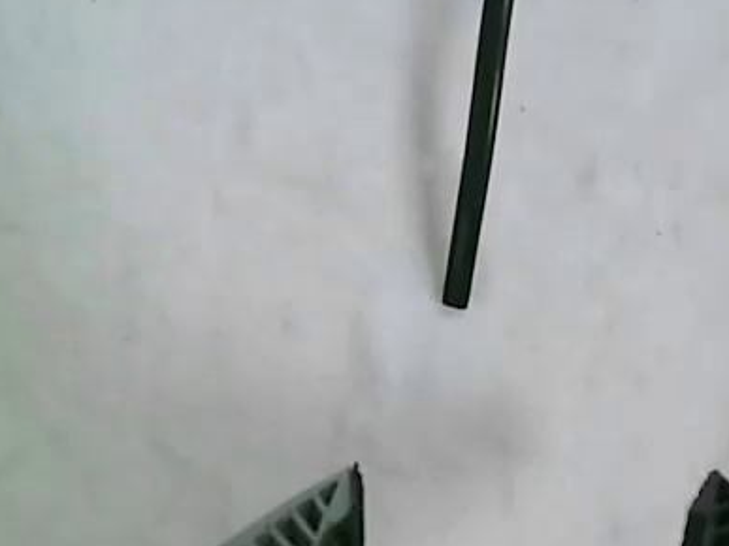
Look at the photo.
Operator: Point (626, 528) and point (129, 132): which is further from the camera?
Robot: point (129, 132)
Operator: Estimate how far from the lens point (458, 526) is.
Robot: 0.15 m
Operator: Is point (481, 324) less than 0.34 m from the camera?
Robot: yes
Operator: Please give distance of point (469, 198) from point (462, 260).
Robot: 0.01 m
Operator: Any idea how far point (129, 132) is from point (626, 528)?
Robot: 0.12 m
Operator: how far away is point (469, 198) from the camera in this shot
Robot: 0.15 m
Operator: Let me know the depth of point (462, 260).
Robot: 0.16 m
